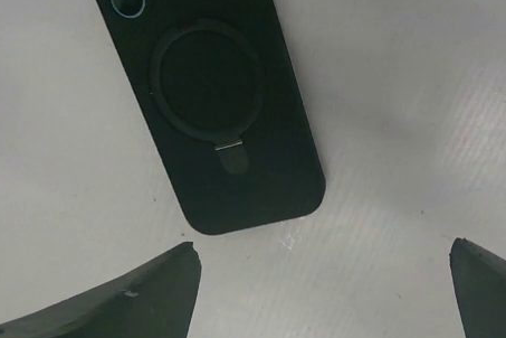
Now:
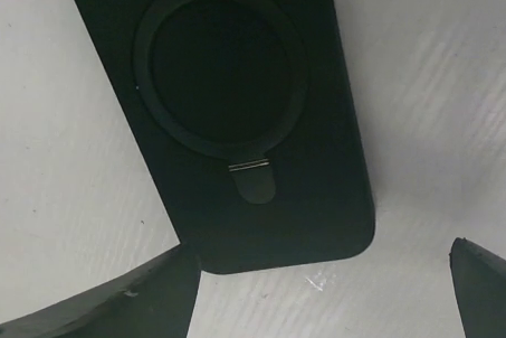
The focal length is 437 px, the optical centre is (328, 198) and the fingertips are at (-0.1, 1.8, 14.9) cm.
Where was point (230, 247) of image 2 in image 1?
[218, 212]
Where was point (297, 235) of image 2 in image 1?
[267, 199]
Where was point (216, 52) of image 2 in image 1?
[203, 65]
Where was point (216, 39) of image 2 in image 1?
[203, 57]
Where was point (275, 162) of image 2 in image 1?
[247, 142]
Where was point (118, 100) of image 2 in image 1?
[138, 102]
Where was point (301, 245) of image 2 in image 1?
[270, 207]
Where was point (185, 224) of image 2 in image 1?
[186, 195]
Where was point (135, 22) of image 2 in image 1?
[150, 48]
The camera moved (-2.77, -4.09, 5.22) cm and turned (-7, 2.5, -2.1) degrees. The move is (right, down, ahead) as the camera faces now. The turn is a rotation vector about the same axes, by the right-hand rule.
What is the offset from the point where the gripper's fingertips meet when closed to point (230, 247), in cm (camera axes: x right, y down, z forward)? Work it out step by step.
In image 1: (218, 212)
Lens distortion: small
Without the rotation = (218, 212) rotated by (7, -2.5, 2.1) degrees = (198, 154)
Parallax in y = 154 − 247 = -93 px
Pixels from centre = 154 − 198 = -44 px
Depth = (focal length × move down − pixels from centre × move ahead) ÷ parallax = (437 × (-4.09) − (-44) × 5.22) ÷ (-93) = (-1787.33 − (-229.68)) ÷ (-93) = -1557.65 ÷ (-93) = 16.7 cm
Right of the camera = (x − centre x) × depth ÷ focal length = (230 − 328) × 16.7 ÷ 437 = -3.7 cm
Down from the camera = (y − centre y) × depth ÷ focal length = (247 − 198) × 16.7 ÷ 437 = 1.9 cm
From the fingertips = (right, down, depth) − fingertips = (-3.7, 1.9, 16.7) − (-0.1, 1.8, 14.9) = (-3.6, 0.1, 1.8) cm
Would closing now pinch that exact spot? maybe
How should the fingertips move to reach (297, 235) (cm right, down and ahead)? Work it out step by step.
In image 1: (267, 199)
Lens distortion: small
Without the rotation = (267, 199) rotated by (7, -2.5, 2.1) degrees = (248, 143)
Parallax in y = 143 − 235 = -92 px
Pixels from centre = 143 − 198 = -55 px
Depth = (focal length × move down − pixels from centre × move ahead) ÷ parallax = (437 × (-4.09) − (-55) × 5.22) ÷ (-92) = (-1787.33 − (-287.1)) ÷ (-92) = -1500.23 ÷ (-92) = 16.3 cm
Right of the camera = (x − centre x) × depth ÷ focal length = (297 − 328) × 16.3 ÷ 437 = -1.2 cm
Down from the camera = (y − centre y) × depth ÷ focal length = (235 − 198) × 16.3 ÷ 437 = 1.4 cm
From the fingertips = (right, down, depth) − fingertips = (-1.2, 1.4, 16.3) − (-0.1, 1.8, 14.9) = (-1.1, -0.4, 1.4) cm
Would closing now pinch that exact spot? maybe
